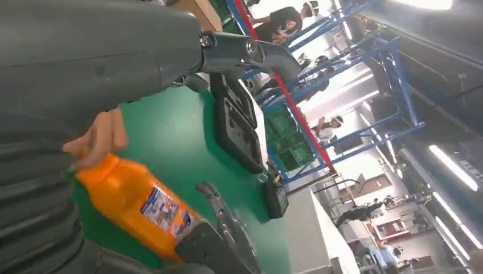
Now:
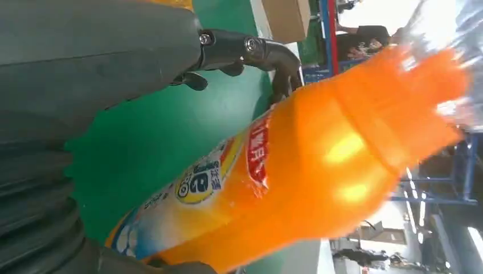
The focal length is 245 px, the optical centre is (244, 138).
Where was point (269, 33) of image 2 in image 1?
hidden
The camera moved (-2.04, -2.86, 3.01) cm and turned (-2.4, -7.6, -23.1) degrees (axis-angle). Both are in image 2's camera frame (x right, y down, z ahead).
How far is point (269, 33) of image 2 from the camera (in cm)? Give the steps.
Same point in image 1: hidden, so can't triangulate
Depth ≈ 80.3 cm
